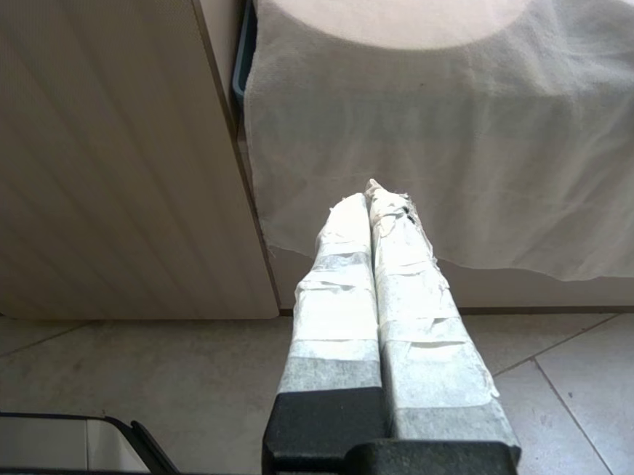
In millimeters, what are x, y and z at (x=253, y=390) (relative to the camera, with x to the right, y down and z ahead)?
(-93, 221, 677)

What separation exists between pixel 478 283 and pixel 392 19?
378mm

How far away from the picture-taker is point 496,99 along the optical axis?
0.341 meters

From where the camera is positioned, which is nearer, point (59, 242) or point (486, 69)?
point (486, 69)

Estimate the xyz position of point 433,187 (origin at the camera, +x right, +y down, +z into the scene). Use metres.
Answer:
(0.105, -0.045, 0.420)

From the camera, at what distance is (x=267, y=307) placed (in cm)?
64.7

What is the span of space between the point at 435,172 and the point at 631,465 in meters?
0.511

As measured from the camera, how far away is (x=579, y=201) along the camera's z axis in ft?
1.395

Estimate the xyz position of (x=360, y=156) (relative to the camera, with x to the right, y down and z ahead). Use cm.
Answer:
(3.6, -6.7, 39.0)

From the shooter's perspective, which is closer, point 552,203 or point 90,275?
point 552,203

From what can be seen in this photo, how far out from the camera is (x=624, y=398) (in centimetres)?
63.9

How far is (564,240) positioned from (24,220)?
0.551 meters

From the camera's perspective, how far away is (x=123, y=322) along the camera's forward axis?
744 millimetres

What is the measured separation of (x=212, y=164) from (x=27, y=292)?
1.306 feet

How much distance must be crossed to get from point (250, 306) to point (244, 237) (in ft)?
0.620

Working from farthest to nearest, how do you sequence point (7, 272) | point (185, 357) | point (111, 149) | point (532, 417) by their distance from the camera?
point (185, 357)
point (532, 417)
point (7, 272)
point (111, 149)

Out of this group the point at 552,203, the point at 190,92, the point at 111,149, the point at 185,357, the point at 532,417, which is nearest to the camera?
the point at 190,92

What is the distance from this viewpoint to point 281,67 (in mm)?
342

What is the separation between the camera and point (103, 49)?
0.293 m

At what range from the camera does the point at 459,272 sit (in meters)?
0.575

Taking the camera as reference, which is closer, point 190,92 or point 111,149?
point 190,92

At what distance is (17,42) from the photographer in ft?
0.952
